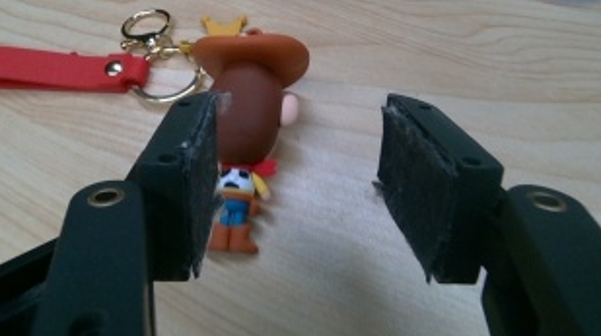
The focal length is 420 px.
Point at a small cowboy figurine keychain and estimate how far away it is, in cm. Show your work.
Pixel: (255, 61)
Opposite edges: (249, 30), (249, 251)
Span in pixels = 251 - 30 = 221 px
Real span ≈ 6.8 cm
Depth = focal length × real span / span in pixels = 420 × 6.8 / 221 = 12.9 cm
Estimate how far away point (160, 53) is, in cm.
17.8
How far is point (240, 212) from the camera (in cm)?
12.8
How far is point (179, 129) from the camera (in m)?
0.085
